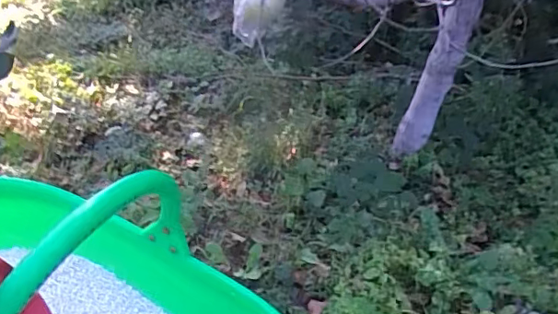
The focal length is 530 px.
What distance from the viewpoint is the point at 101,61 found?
8.296ft

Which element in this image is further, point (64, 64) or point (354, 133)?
point (64, 64)

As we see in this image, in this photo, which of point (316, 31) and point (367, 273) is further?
point (316, 31)

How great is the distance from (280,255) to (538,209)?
3.195 feet

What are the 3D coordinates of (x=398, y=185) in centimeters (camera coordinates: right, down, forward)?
(40.5, 9.8, 184.4)

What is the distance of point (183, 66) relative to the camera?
97.60 inches

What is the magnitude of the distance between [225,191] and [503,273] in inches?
34.80

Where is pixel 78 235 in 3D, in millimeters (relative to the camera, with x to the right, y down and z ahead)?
(-156, 61, 405)

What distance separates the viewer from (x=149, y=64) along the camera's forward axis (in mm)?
2565

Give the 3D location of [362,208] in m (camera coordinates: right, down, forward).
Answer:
(0.258, 0.161, 1.674)

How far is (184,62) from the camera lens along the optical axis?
2.50m

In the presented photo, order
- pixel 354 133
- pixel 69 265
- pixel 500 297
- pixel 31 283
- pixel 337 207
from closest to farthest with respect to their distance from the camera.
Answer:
1. pixel 31 283
2. pixel 69 265
3. pixel 500 297
4. pixel 337 207
5. pixel 354 133

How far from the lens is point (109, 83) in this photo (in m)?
2.31

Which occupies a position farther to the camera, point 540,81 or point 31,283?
point 540,81

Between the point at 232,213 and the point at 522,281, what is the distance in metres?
0.85

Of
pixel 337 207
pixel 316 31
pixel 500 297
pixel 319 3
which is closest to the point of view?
pixel 500 297

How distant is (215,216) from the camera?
64.68 inches

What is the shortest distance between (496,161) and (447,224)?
46.8cm

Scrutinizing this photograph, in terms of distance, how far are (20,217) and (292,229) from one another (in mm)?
1123

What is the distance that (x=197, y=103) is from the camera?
2.26 m

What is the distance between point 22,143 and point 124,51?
0.78 m

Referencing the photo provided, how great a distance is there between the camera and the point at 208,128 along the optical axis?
209.8cm

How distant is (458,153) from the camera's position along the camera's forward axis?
2.08 m
